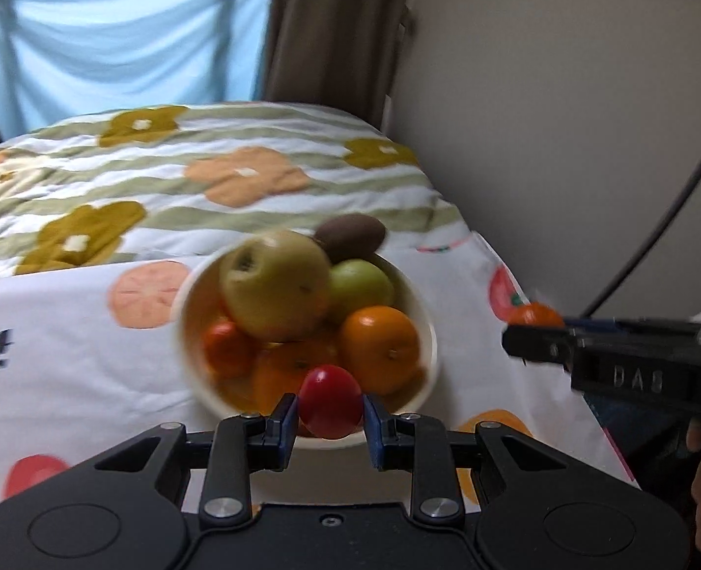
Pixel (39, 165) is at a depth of 709 mm.
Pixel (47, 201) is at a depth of 640 mm.
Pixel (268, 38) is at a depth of 1162 mm.
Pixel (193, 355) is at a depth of 231 mm.
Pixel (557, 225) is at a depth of 772 mm.
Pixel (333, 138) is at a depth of 1052 mm.
